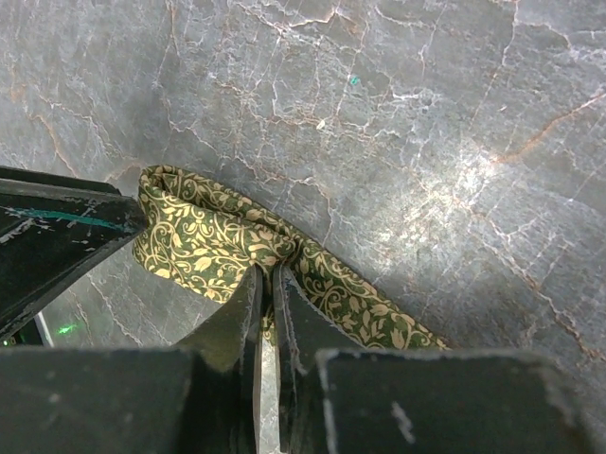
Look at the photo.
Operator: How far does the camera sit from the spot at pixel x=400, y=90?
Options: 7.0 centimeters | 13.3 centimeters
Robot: 13.3 centimeters
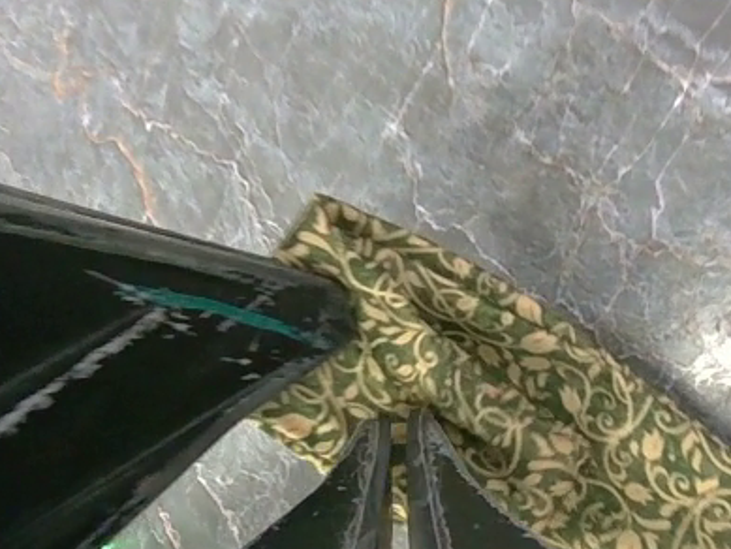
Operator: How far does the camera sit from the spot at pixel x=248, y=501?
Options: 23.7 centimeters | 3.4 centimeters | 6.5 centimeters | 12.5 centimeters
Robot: 23.7 centimeters
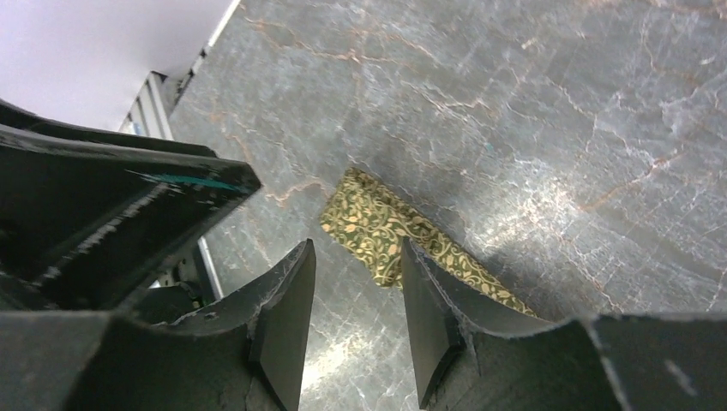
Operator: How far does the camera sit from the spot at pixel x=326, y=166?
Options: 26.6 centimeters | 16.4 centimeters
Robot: 26.6 centimeters
